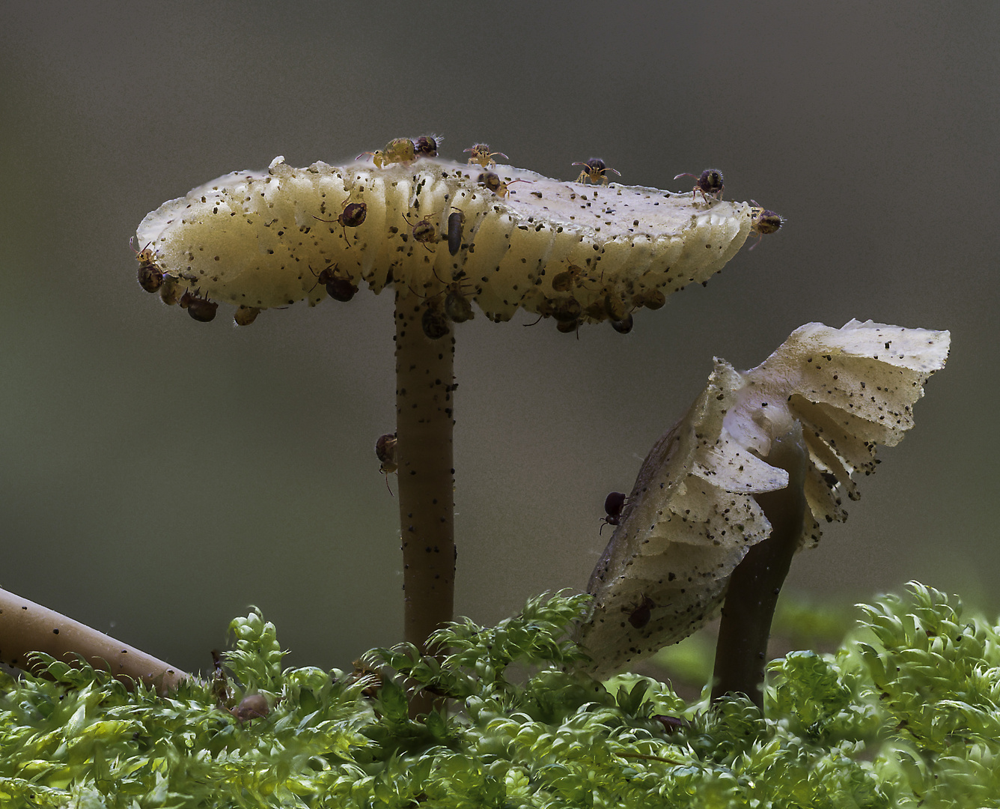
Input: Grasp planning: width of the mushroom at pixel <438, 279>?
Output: 1.4 cm
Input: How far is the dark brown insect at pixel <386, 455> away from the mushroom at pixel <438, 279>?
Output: 0.7 cm
